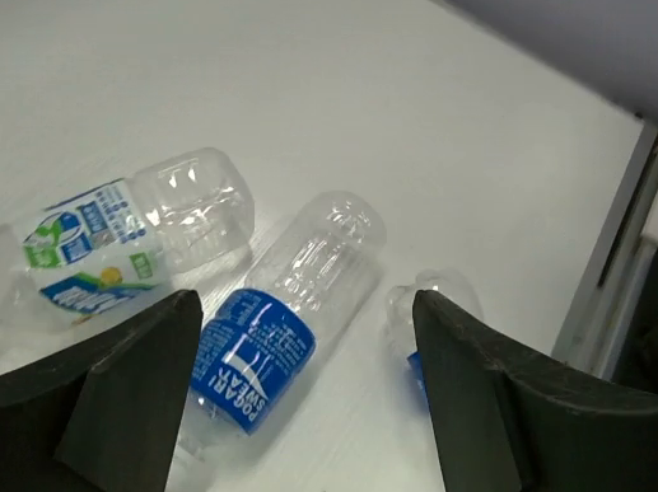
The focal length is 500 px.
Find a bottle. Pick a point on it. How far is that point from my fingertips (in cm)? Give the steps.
Where the fingertips would meet: at (304, 299), depth ≈ 14.9 cm
Bottle: at (59, 266), depth ≈ 27.3 cm
Forward = object depth − fingertip depth = 27.3 − 14.9 = 12.4 cm
Right of the fingertips ≈ -14.0 cm
Down from the fingertips ≈ -0.4 cm
Total distance = √(forward² + right² + down²) = √(12.4² + (-14.0)² + (-0.4)²) = 18.7 cm
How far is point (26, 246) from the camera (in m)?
0.274
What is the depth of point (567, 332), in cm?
38.6
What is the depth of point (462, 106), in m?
0.479
